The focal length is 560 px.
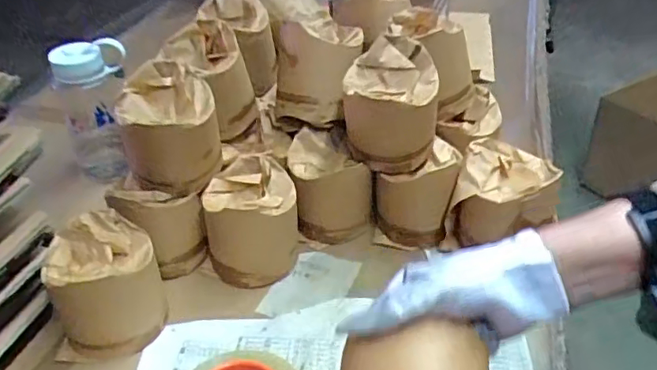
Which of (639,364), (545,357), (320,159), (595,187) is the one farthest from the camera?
(595,187)

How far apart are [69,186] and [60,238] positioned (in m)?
0.32

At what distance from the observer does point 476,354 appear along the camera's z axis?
0.36 m

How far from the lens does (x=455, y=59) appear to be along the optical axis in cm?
70.0

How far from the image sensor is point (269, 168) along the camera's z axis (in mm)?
670

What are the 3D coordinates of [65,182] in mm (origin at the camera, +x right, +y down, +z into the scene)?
(-400, -4, 857)

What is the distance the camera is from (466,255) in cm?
38.5

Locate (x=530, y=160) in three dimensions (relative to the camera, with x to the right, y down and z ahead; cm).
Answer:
(23.2, -2.8, 64.7)

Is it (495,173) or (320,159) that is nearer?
(495,173)

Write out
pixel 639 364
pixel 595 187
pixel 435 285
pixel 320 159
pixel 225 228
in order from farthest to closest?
pixel 595 187 → pixel 639 364 → pixel 320 159 → pixel 225 228 → pixel 435 285

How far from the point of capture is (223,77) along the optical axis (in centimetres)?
67.7

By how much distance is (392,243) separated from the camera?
0.70m

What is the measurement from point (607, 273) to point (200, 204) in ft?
1.42

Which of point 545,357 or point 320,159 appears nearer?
point 545,357

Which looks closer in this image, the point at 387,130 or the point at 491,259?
the point at 491,259

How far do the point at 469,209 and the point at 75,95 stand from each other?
55.7 centimetres

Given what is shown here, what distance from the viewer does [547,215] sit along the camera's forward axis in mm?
632

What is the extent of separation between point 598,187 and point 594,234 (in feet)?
7.47

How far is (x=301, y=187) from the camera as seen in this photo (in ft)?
2.15

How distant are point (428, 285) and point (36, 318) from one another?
403mm

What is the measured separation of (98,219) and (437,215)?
1.234 feet

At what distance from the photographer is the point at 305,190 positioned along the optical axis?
25.80 inches

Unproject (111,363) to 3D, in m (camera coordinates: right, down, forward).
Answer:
(-0.215, 0.177, 0.558)
